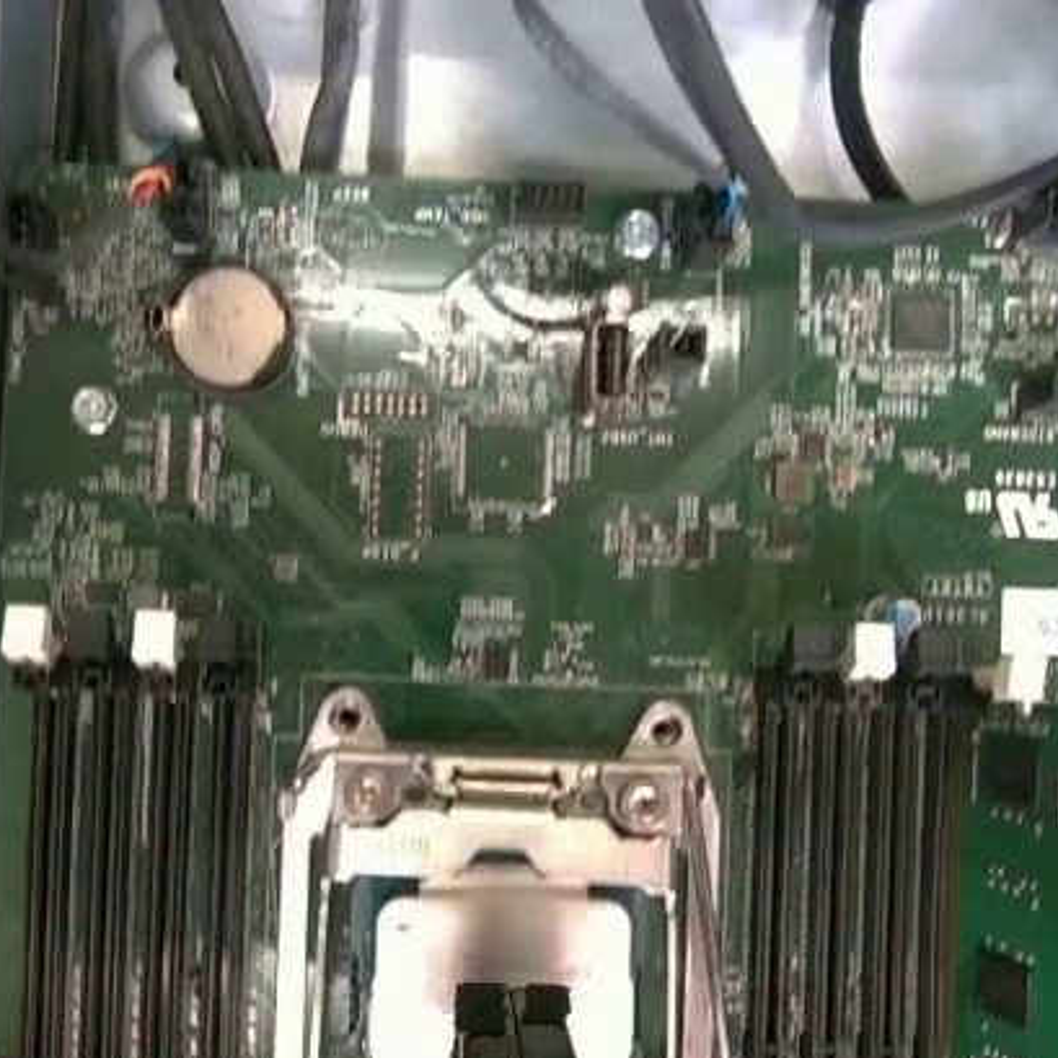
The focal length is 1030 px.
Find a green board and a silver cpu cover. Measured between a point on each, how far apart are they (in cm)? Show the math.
Green board: at (523, 567), depth ≈ 18.0 cm
Silver cpu cover: at (523, 867), depth ≈ 17.2 cm
Offset across the image ≈ 5.1 cm
Depth offset = 18.0 - 17.2 = 0.8 cm
Total distance = √(offset across the image² + depth offset²) = √(5.1² + 0.8²) = 5.2 cm
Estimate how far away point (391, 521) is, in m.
0.180
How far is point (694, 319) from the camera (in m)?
0.183
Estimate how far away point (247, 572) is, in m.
0.179
